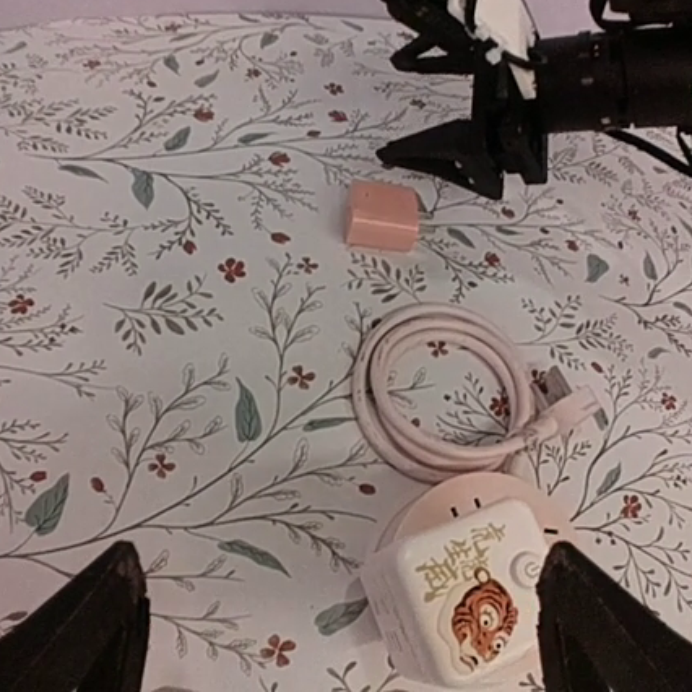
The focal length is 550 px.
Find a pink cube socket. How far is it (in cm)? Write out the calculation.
Position in the image: (384, 208)
Endpoints: (347, 214), (417, 219)
Span in pixels = sqrt((417 - 347)**2 + (219 - 214)**2) = 70 px
Actual span ~ 4.4 cm
Distance = focal length * actual span / span in pixels = 550 * 4.4 / 70 = 34.6 cm
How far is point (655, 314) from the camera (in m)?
0.37
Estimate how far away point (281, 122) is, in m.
0.41
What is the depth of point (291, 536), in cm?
24.3
